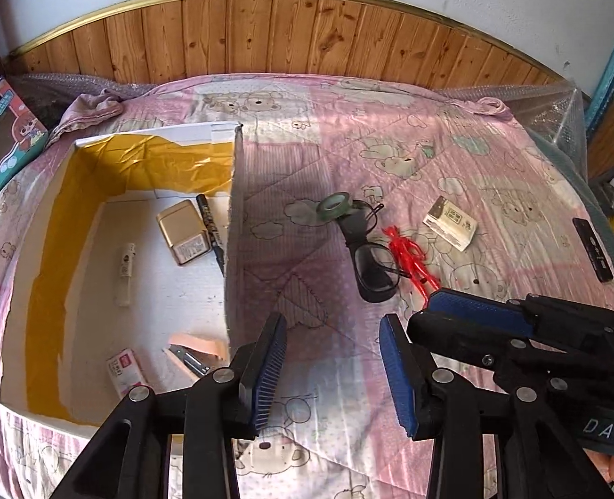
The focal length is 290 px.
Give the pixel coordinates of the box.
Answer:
(234, 228)

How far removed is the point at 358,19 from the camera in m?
0.46

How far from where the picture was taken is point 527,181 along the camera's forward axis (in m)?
0.51

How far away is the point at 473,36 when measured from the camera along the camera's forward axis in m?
0.48

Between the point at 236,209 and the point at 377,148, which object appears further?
the point at 377,148

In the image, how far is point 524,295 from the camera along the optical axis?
346 millimetres

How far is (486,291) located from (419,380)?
347 mm

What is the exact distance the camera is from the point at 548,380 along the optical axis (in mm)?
62

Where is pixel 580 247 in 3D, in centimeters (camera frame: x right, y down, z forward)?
(59.9, -0.1, 42.5)

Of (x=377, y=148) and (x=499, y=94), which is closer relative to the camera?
(x=377, y=148)

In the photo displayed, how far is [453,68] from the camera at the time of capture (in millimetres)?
566

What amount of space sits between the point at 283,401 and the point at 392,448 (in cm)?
12.3

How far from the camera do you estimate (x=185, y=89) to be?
20.68 inches

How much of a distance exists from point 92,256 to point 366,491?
1.385ft

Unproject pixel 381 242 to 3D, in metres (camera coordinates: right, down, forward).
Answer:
(0.097, -0.009, 0.370)

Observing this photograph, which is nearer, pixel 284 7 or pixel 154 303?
pixel 154 303

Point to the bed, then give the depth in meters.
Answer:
[427,153], 0.490 meters

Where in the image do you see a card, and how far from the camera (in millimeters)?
(450,223), 369 millimeters

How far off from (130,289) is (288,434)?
9.35 inches

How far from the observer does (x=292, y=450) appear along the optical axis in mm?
230
